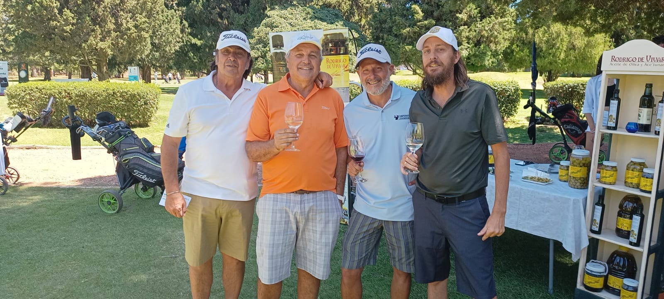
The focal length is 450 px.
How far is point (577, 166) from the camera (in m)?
3.711
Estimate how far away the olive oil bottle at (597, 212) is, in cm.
350.8
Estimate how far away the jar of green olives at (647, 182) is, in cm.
318.6
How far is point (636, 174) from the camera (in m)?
3.320
